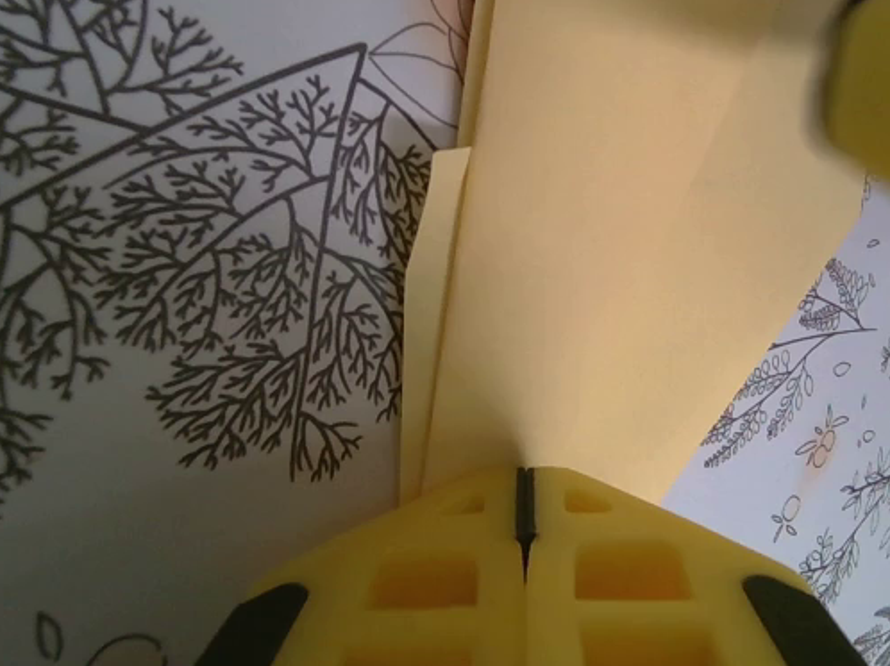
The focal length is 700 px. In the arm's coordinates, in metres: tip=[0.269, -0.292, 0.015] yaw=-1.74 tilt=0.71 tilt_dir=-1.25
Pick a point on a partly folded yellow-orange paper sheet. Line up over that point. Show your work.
Partly folded yellow-orange paper sheet: pixel (647, 140)
Spot straight below the gripper: (511, 494)
Offset right in the image ≈ 0.022 m
Offset up in the image ≈ 0.048 m
Image right, in the arm's axes = (cos(yaw), sin(yaw)) = (cos(-1.74), sin(-1.74)) = (-0.168, -0.986)
Image up, in the arm's axes = (-sin(yaw), cos(yaw)) = (0.986, -0.168)
Move = offset right × image right + offset up × image up = 0.022 × (-0.168, -0.986) + 0.048 × (0.986, -0.168) = (0.044, -0.030) m
Target = tip + move = (0.269, -0.292) + (0.044, -0.030) = (0.313, -0.322) m
Length of the move = √(0.044² + (-0.030)²) = 0.053 m
Lined up before the move (within 0.02 m)? 0.053 ≥ 0.02, so no
